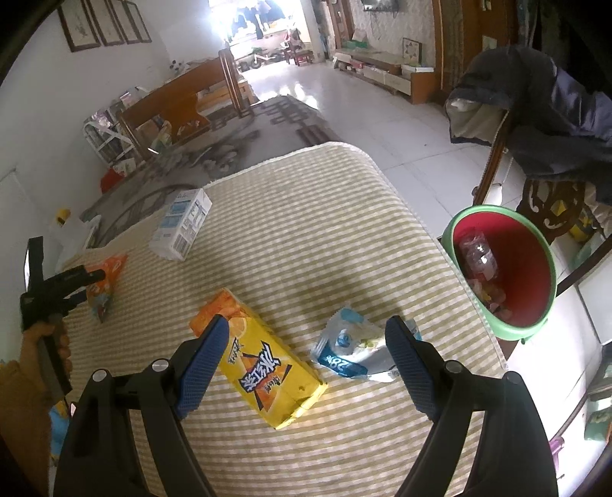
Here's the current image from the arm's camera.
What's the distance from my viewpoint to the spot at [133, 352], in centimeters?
~24.0 cm

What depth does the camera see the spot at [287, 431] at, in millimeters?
~169 mm

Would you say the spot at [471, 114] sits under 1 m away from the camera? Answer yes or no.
Yes

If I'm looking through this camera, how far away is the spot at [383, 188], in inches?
~11.5 in

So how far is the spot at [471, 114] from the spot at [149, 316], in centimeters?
~79.1 cm

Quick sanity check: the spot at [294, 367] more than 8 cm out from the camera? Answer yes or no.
Yes

